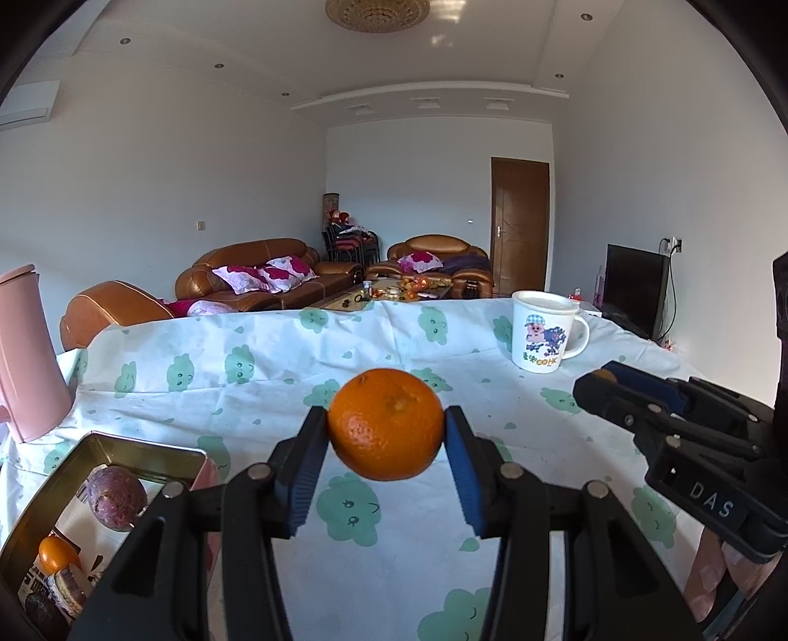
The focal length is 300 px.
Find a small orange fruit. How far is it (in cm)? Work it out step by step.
Position in the image: (384, 414)
Edge pixels: (328, 424), (443, 424)
Apparent size = 443 − 328 = 115 px
Actual size ≈ 4.3 cm
Depth = focal length × actual size ÷ apparent size = 300 × 4.3 ÷ 115 = 11.2 cm
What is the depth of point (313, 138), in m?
3.865
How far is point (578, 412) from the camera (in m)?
0.282
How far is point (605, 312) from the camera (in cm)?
172.2
